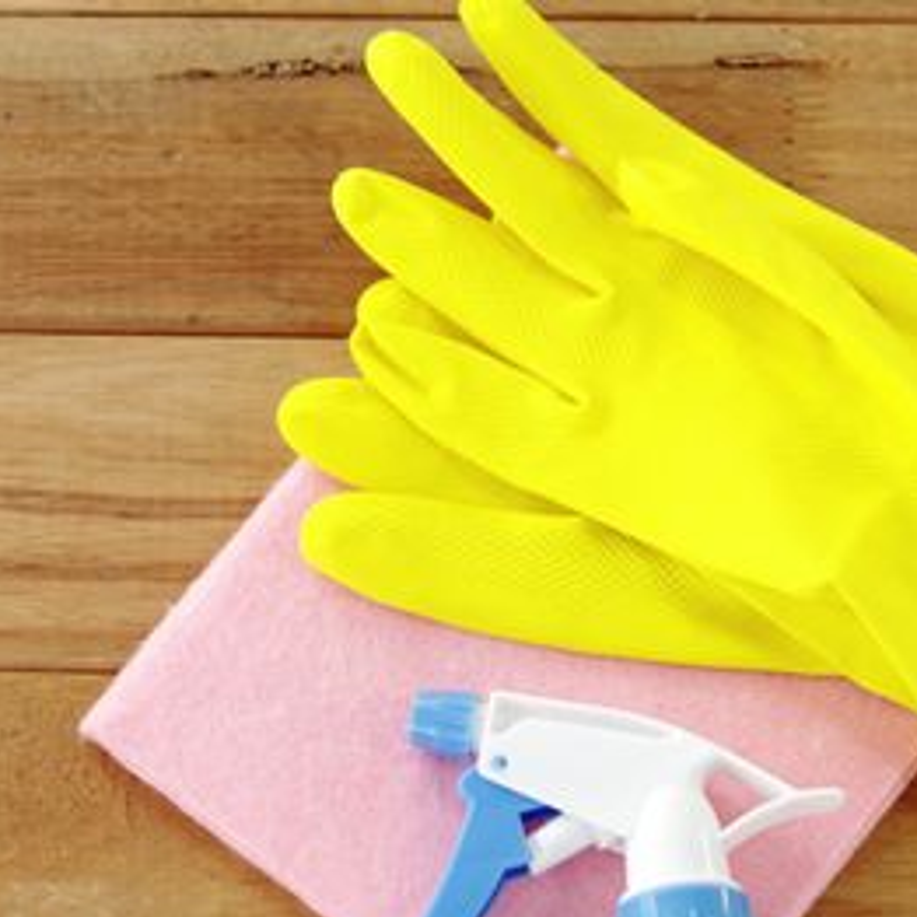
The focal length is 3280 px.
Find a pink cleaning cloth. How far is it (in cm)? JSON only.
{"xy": [393, 810], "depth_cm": 75.9}
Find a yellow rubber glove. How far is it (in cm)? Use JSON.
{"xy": [505, 540], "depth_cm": 75.9}
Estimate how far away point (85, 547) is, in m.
0.785
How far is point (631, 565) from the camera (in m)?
0.757
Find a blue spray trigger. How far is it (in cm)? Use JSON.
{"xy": [467, 880], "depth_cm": 73.5}
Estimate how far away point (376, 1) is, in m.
0.815
